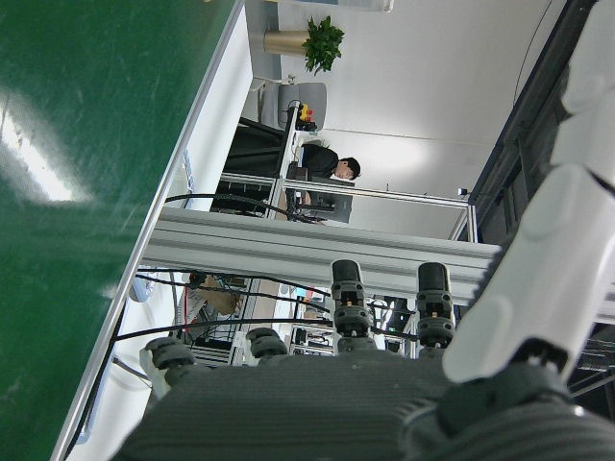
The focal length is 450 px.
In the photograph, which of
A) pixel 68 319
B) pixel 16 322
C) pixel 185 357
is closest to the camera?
pixel 185 357

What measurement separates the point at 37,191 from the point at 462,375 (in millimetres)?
194

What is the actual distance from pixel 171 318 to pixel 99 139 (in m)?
0.953

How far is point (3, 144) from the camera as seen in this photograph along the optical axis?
17.4cm

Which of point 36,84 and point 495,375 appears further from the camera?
point 36,84

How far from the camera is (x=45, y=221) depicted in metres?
0.204

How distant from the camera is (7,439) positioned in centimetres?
19.3

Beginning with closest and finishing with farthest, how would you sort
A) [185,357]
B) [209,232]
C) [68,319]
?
[185,357] → [68,319] → [209,232]

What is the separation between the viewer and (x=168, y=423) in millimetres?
79

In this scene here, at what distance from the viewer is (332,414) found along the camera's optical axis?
0.081 meters

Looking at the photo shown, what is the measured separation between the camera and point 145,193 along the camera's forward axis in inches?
12.07

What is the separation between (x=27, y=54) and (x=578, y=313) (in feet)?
0.691

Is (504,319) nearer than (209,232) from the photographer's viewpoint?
Yes

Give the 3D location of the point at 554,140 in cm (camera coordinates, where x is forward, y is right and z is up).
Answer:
(8.3, 4.6, 1.7)

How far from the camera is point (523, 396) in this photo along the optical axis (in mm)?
69

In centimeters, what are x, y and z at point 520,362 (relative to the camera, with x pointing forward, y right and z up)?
(7.3, 3.5, -2.1)

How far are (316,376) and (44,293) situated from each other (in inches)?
6.72

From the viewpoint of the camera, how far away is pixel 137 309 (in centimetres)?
91.9

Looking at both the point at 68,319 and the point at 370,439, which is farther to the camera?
the point at 68,319

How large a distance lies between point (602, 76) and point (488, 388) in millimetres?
62

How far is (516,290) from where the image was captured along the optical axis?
7.6 cm

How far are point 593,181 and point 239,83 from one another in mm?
1553

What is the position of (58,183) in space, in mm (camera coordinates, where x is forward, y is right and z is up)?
(210, -118, 23)
